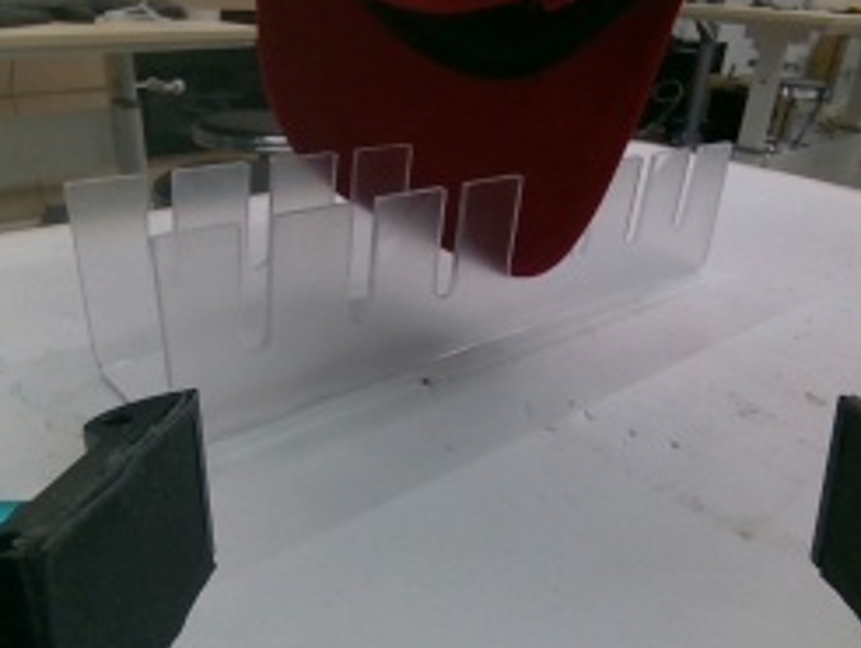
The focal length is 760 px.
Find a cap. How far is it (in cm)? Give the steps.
Pixel: (467, 96)
Edges: (281, 126), (635, 126)
Apparent size = 635 - 281 = 354 px
True size ~ 13.4 cm
Distance = focal length * true size / apparent size = 760 * 13.4 / 354 = 28.8 cm
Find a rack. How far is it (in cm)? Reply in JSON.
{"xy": [292, 274], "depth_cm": 23.2}
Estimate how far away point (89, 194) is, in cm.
23.9
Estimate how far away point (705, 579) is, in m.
0.20
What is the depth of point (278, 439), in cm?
24.2
